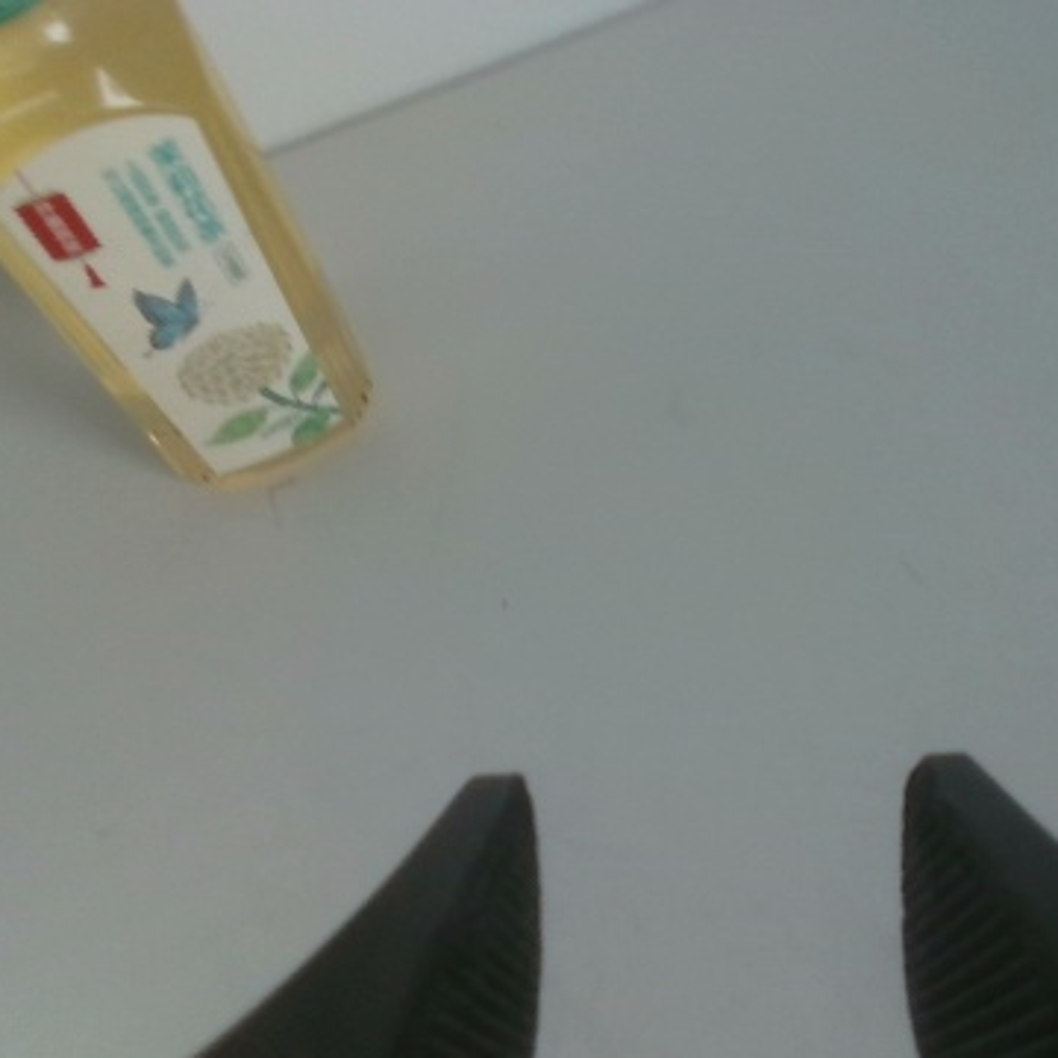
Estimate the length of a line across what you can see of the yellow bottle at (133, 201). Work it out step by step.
Physical size ≈ 6.2 cm
Endpoints: (15, 280), (240, 130)
Apparent size = √((240 - 15)² + (280 - 130)²) = 270 px
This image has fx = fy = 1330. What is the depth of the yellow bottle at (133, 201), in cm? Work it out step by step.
Depth = focal length × physical size / apparent size = 1330 × 6.2 / 270 = 30.5 cm
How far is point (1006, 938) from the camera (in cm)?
8.8
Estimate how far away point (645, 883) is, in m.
0.320
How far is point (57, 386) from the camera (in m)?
0.410
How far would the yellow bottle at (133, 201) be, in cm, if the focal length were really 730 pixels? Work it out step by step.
Depth = focal length × physical size / apparent size = 730 × 6.2 / 270 = 16.8 cm
